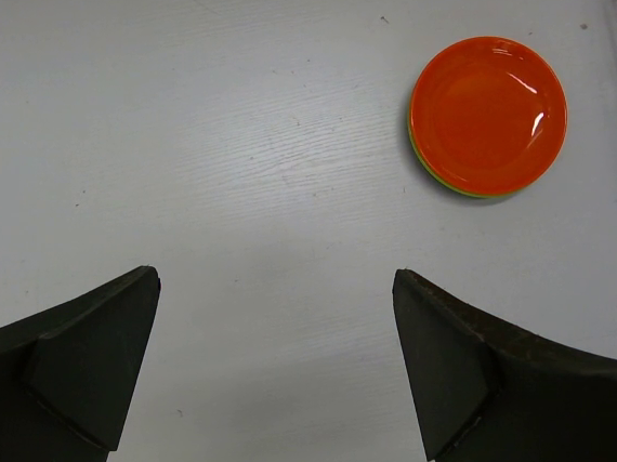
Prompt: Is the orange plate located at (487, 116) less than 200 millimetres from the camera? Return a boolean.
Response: false

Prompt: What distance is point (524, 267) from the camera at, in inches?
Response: Depth: 17.1 inches.

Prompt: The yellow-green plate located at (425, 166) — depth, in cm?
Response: The depth is 40.8 centimetres.

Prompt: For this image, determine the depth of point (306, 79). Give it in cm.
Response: It's roughly 43.2 centimetres from the lens.

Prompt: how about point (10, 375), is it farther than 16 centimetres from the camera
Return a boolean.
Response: false

